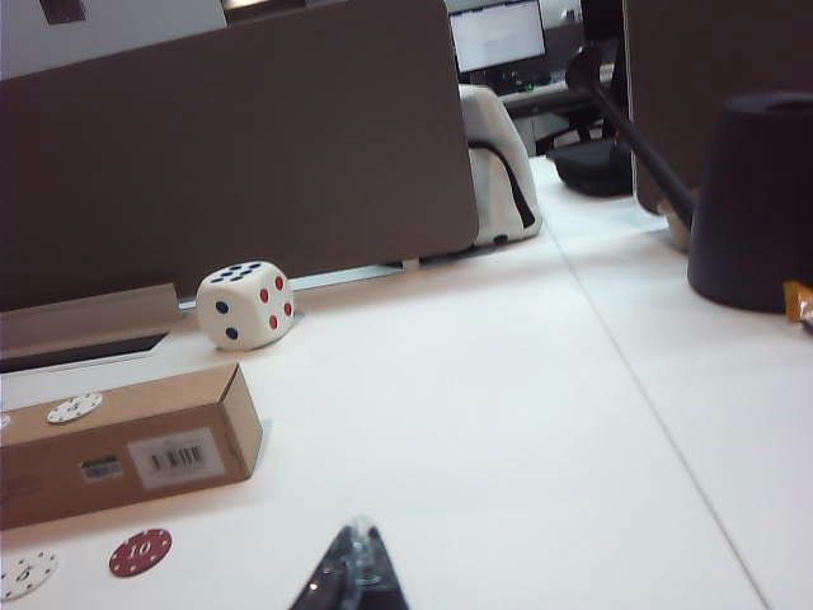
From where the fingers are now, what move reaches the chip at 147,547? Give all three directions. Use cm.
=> left by 16.7 centimetres, then down by 25.0 centimetres, then forward by 17.3 centimetres
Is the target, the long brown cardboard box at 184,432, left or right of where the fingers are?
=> left
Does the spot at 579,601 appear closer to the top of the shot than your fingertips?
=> no
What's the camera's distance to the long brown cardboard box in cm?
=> 40.8 centimetres
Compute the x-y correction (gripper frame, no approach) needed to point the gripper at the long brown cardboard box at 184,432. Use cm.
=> left by 15.7 centimetres, then down by 20.9 centimetres
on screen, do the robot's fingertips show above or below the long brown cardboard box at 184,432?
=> below
